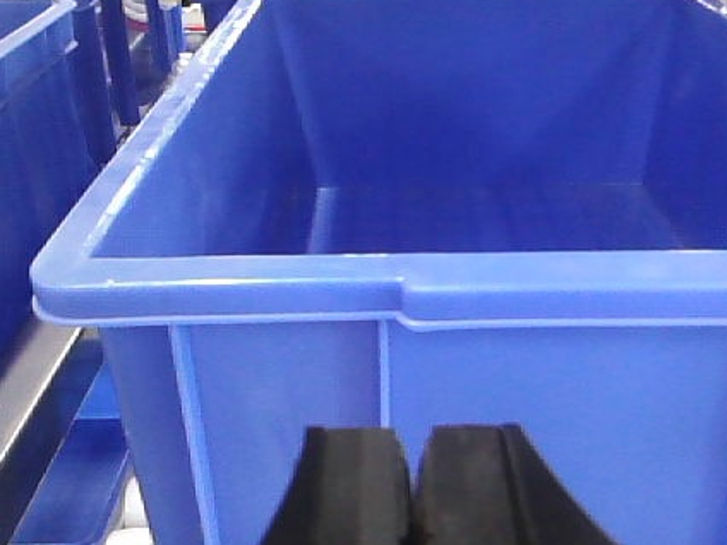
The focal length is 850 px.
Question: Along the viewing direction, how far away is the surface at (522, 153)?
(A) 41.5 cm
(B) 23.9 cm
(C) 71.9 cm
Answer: C

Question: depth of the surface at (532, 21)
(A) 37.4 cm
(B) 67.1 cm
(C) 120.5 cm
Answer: B

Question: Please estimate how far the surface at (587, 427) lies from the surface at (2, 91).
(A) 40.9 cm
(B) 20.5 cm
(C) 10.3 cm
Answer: A

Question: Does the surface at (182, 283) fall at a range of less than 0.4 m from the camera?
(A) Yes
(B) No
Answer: A

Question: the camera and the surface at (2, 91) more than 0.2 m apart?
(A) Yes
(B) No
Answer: A

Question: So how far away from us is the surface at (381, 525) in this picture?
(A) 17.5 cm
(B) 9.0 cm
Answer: B

